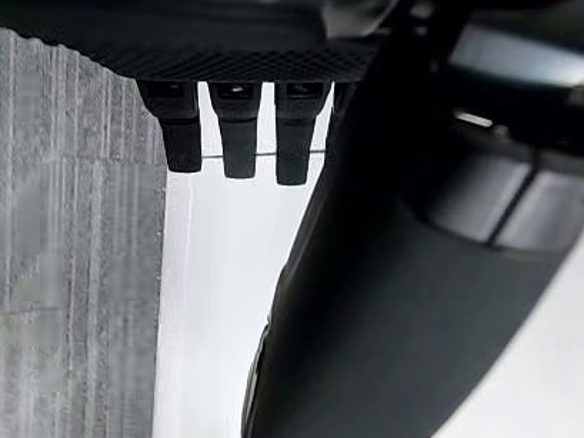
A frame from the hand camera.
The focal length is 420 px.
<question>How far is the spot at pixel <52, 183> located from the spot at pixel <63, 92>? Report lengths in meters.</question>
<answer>About 0.125 meters, straight-line.</answer>
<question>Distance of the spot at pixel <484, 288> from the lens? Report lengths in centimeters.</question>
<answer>It's roughly 4.7 centimeters from the lens.</answer>
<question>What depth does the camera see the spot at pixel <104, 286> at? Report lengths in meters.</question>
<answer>About 0.614 meters from the camera.</answer>
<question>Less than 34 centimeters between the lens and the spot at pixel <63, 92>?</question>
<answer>nope</answer>
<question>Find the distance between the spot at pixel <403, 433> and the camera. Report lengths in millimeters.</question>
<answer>That's 66 millimeters.</answer>
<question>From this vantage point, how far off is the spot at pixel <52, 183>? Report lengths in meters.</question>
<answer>Looks like 0.558 meters.</answer>
